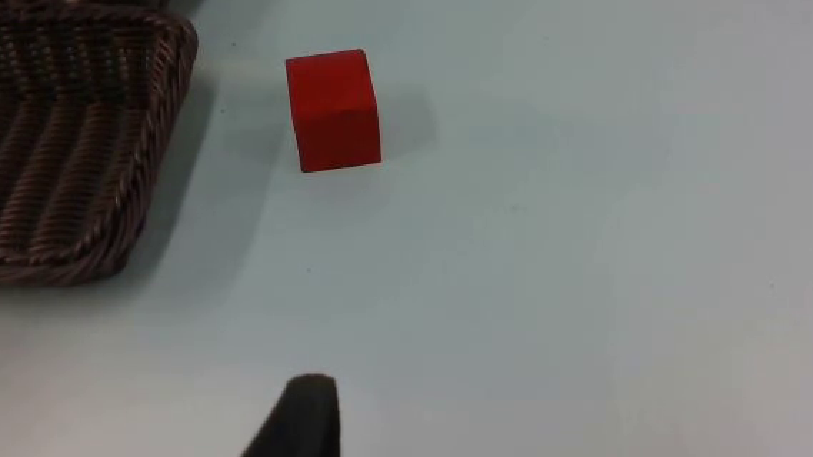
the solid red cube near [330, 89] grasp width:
4.7 cm
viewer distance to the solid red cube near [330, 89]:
48.7 cm
